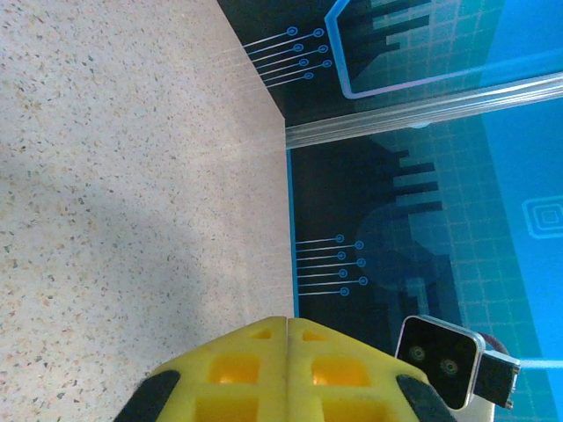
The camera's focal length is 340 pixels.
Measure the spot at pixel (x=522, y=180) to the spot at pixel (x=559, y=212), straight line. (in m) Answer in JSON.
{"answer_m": 0.081}
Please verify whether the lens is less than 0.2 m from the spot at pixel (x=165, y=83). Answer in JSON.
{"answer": false}
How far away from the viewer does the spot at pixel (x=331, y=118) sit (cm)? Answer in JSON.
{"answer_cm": 77.7}
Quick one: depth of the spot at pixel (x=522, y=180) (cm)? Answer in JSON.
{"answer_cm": 64.7}
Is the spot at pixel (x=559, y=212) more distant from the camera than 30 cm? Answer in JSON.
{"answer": true}
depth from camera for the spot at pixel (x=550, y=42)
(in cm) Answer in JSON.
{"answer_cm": 58.8}
